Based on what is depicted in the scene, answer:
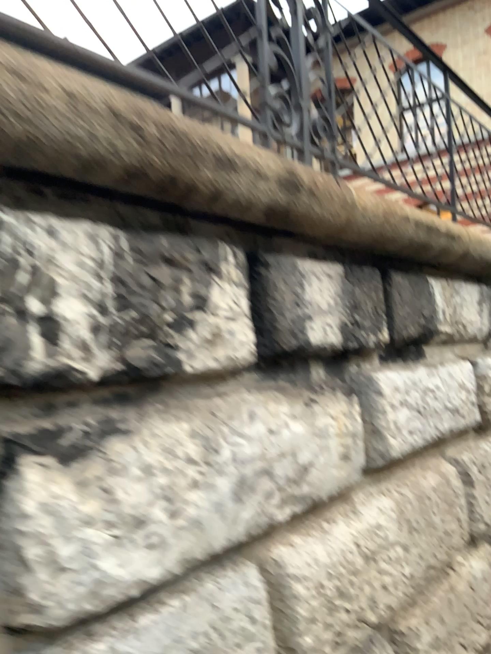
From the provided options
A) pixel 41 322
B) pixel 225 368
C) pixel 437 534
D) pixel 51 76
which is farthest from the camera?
pixel 437 534

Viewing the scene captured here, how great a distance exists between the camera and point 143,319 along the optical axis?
122 cm

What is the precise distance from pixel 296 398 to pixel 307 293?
13.3 inches

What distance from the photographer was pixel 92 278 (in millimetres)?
1119

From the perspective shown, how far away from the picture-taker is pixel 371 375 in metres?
2.04

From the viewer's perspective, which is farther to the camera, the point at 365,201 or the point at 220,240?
the point at 365,201

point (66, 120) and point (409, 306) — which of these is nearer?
point (66, 120)

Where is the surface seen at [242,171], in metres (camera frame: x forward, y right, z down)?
(1.36, 0.00, -0.37)

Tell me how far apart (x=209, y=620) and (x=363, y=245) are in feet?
4.67

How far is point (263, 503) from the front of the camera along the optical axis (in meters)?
1.47

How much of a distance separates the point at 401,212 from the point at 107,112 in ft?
4.42

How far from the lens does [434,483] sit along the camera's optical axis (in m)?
2.26

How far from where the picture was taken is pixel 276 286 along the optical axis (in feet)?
5.33

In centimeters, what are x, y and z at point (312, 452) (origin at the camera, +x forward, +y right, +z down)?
(167, 21, 40)

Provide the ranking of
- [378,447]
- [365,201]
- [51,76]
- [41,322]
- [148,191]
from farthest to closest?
[378,447], [365,201], [148,191], [41,322], [51,76]

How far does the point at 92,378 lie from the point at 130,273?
0.24 m

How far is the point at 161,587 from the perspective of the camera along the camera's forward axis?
1.20m

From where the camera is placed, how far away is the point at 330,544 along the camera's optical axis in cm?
161

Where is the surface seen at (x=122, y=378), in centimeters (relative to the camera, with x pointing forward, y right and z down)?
(120, -27, 13)

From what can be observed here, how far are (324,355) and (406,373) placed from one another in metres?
0.50

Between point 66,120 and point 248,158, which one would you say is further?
point 248,158

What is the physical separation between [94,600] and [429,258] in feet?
6.15

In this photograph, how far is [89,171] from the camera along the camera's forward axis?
108 centimetres
